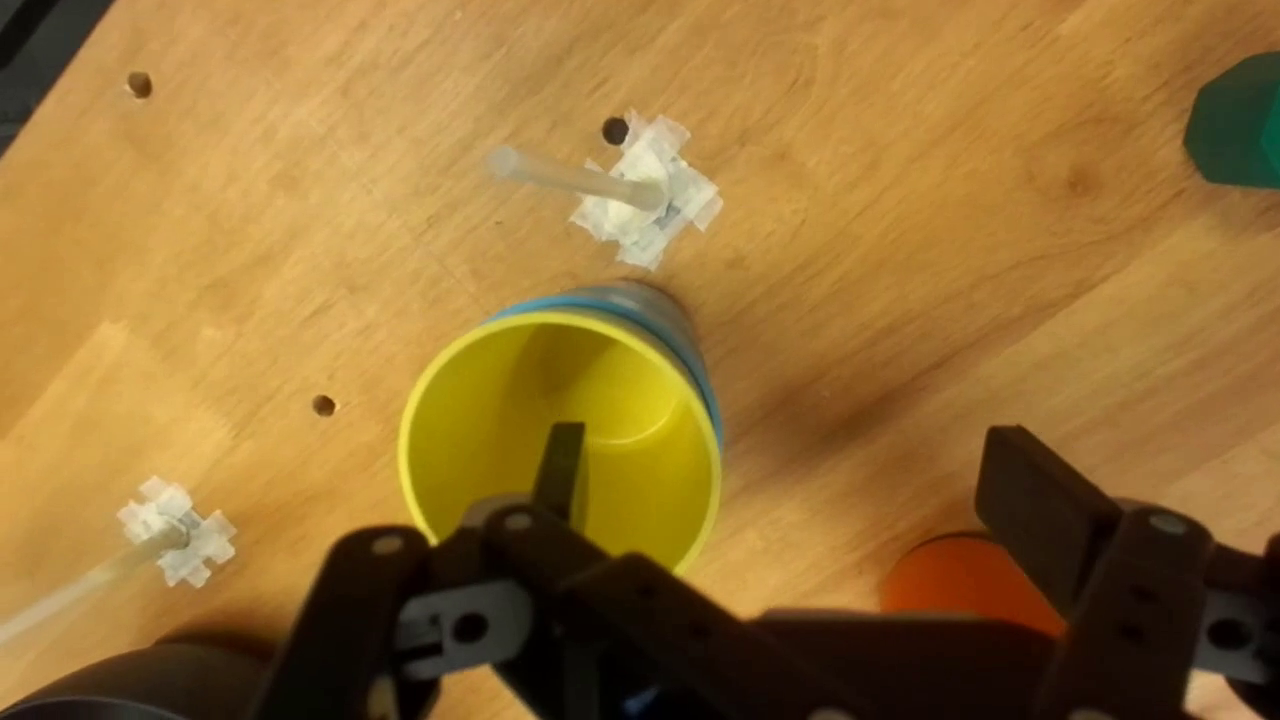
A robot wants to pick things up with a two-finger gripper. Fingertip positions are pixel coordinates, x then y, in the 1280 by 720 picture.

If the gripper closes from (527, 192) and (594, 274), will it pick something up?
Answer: No

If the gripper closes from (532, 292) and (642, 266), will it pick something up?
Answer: No

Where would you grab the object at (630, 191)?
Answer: [[556, 235], [599, 116]]

